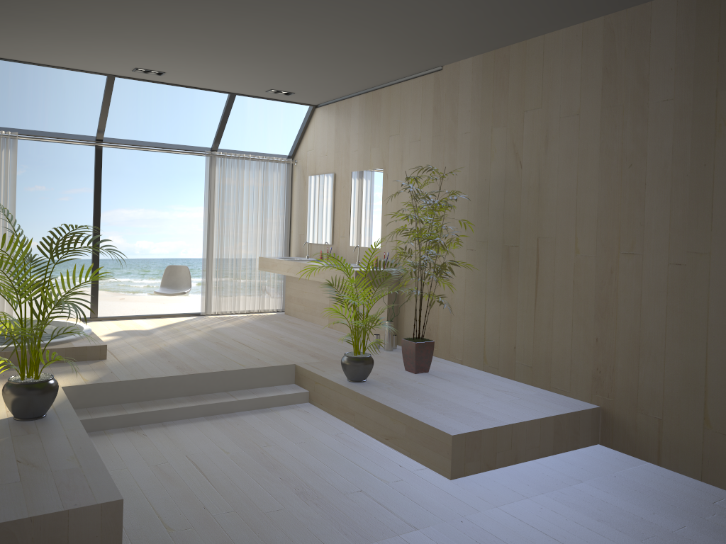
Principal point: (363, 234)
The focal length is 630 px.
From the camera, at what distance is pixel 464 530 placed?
3.06 metres

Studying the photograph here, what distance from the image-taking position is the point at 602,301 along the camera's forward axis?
4.40 meters

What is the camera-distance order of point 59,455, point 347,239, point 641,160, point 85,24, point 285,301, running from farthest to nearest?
point 285,301 > point 347,239 > point 85,24 > point 641,160 > point 59,455

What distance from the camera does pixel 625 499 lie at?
349 centimetres

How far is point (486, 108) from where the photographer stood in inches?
214

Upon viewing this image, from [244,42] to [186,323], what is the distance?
3.54m

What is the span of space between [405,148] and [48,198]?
42.9ft

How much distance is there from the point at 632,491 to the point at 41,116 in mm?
16559

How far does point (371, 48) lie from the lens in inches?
214

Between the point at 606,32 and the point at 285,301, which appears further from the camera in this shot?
the point at 285,301

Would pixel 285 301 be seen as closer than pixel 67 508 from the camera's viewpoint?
No

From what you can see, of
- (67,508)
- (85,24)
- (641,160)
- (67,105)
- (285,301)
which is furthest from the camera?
(67,105)

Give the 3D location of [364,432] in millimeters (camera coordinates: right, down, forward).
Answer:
(13, 1410, 4463)

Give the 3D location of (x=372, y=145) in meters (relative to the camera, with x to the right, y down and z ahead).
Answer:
(0.11, -0.98, 6.95)

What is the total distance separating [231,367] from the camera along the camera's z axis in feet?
17.0

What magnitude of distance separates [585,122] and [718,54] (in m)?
0.98

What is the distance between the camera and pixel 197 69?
6.40 metres

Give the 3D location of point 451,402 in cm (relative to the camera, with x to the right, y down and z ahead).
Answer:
(61, 117, 437)

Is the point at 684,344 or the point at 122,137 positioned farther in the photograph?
the point at 122,137

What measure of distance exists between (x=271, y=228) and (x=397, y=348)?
286 centimetres

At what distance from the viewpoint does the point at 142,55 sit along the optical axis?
5925mm

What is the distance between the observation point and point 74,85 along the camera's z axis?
1653 centimetres

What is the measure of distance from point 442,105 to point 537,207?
155 cm
